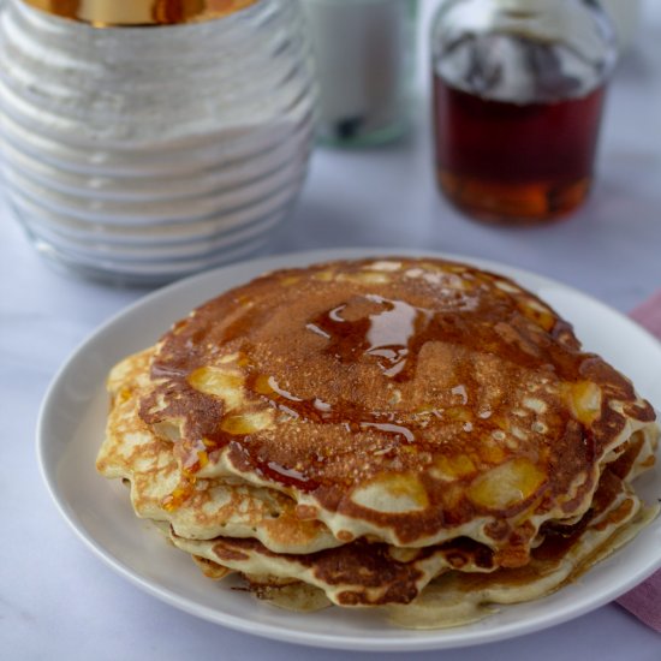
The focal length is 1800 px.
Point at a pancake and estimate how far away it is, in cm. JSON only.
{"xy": [432, 564], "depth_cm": 50.5}
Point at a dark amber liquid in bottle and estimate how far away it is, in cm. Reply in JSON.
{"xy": [514, 154], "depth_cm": 71.2}
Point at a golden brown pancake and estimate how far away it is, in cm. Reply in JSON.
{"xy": [202, 494], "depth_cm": 52.1}
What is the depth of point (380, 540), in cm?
50.7
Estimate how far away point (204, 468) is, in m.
0.520
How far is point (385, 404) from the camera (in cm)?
53.5
